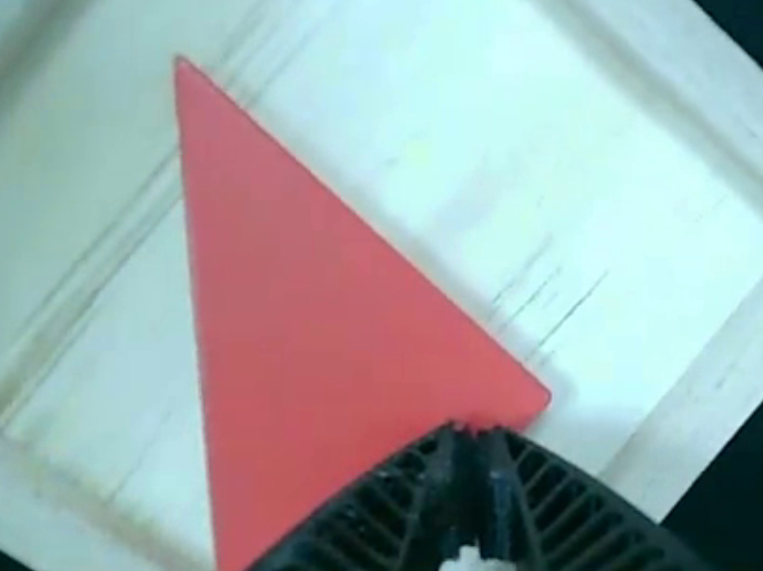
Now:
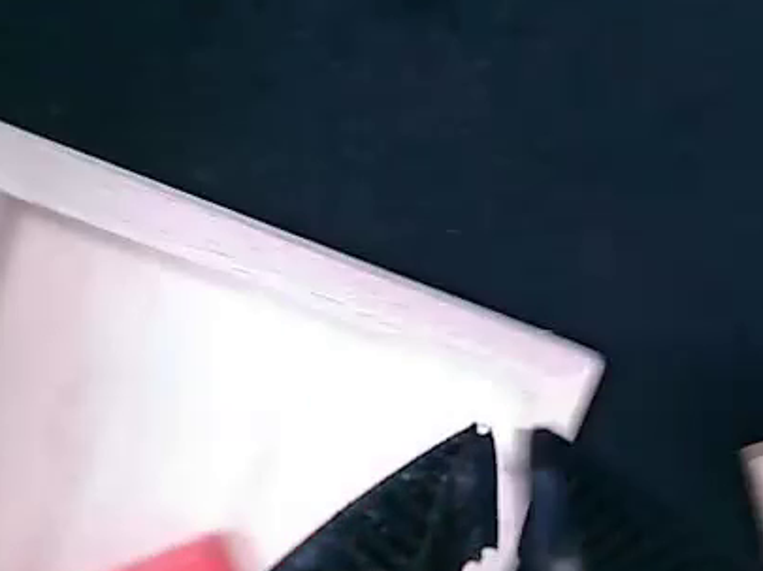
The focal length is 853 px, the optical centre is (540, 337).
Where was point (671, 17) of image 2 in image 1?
out of view
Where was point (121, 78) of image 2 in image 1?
out of view
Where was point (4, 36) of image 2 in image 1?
out of view
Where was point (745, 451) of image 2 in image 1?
out of view
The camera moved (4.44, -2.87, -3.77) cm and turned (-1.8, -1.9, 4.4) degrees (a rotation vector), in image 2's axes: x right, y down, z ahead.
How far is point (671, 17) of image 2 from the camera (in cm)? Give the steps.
Match in image 1: out of view, so can't triangulate
Estimated depth: about 16.6 cm
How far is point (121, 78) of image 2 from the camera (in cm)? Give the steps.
Match in image 1: out of view, so can't triangulate
Estimated depth: about 15.6 cm
